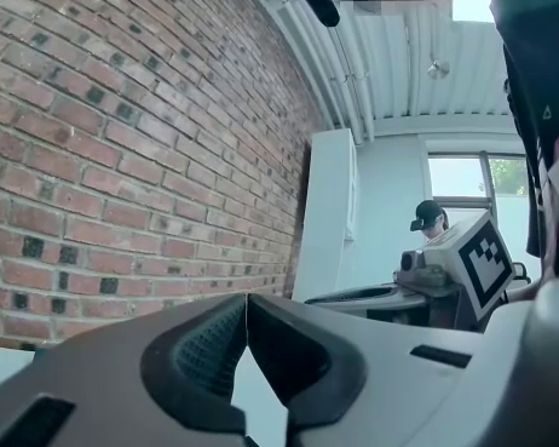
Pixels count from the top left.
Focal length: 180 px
* **which nearer the spot at pixel [346, 199] vs the spot at pixel [182, 150]:** spot at pixel [182, 150]
* **distance camera to the spot at pixel [343, 50] (metres):** 1.114
* **measured depth of the spot at pixel [352, 261] (metres):** 2.012
